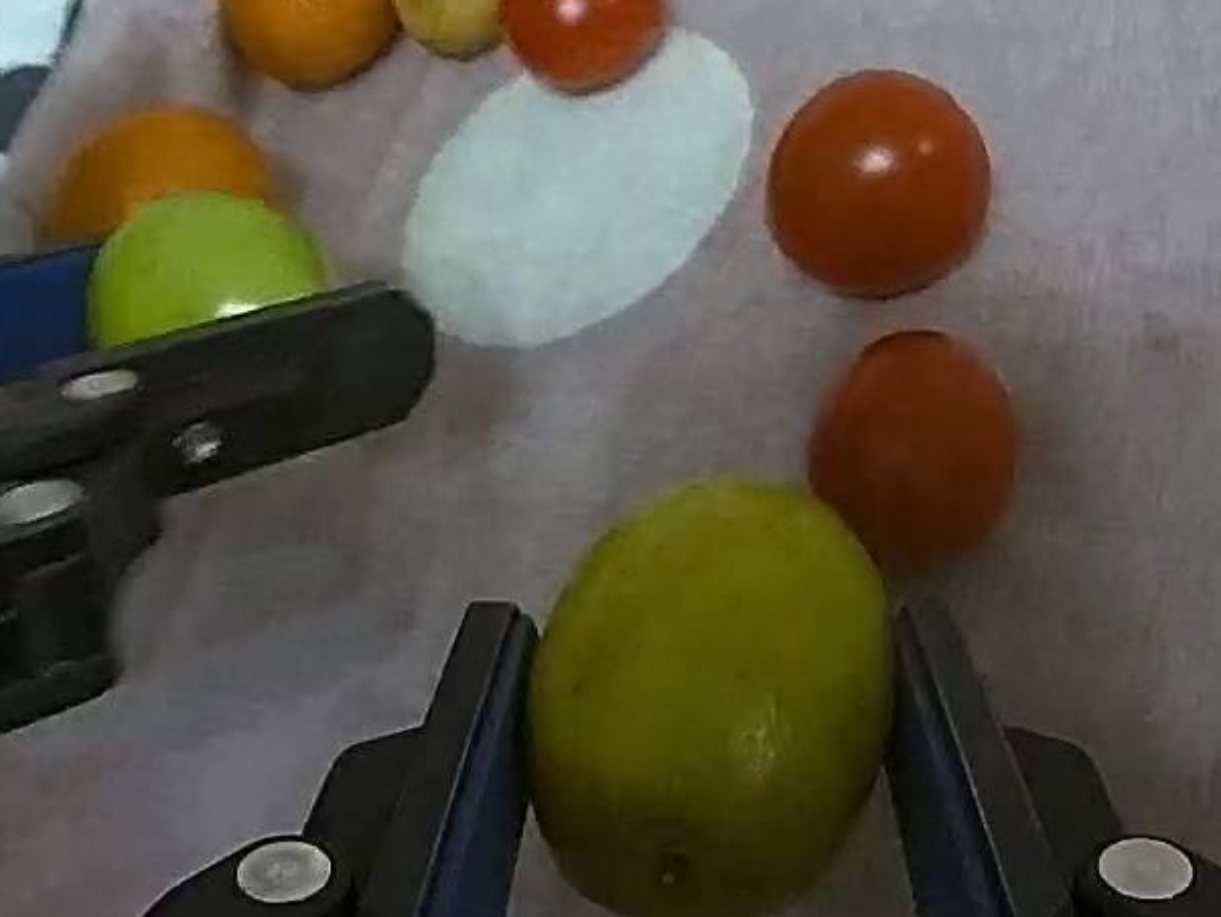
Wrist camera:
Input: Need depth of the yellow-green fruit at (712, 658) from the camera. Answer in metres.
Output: Maybe 0.103 m.
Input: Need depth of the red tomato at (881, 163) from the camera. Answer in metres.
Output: Maybe 0.168 m.
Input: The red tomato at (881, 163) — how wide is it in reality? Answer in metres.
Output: Just about 0.032 m.
